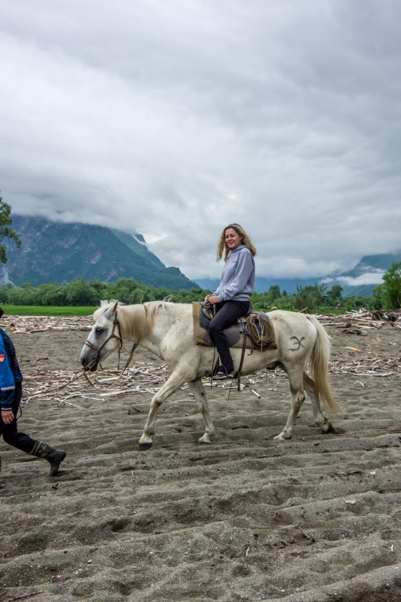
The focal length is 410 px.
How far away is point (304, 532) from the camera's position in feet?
12.0

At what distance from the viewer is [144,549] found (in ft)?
11.2

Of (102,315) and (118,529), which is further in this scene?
(102,315)

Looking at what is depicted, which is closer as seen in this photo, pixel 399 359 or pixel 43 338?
pixel 399 359

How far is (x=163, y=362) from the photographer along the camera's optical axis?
13.6 m

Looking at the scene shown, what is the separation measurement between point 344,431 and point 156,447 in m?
3.04

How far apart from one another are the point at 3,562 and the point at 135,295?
157ft

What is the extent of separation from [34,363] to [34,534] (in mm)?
9986

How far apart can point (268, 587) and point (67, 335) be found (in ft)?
60.4

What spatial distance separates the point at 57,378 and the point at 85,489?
6560 millimetres

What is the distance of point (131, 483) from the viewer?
187 inches

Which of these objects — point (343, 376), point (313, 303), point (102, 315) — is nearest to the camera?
point (102, 315)

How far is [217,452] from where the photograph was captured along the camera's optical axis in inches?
224

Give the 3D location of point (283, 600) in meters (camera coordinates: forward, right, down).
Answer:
(2.76, 0.56, 2.01)

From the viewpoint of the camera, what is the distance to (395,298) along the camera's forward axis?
32.1 meters

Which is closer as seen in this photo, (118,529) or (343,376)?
(118,529)

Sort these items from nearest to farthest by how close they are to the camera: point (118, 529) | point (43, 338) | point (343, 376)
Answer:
point (118, 529), point (343, 376), point (43, 338)

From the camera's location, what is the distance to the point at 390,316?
22719 mm

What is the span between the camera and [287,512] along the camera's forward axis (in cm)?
401

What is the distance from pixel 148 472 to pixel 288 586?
7.97 ft

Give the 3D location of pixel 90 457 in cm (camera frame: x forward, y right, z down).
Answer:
(561, -150, 213)

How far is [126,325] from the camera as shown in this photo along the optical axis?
6297mm

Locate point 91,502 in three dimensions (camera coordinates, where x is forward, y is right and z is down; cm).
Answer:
(424, -112, 208)
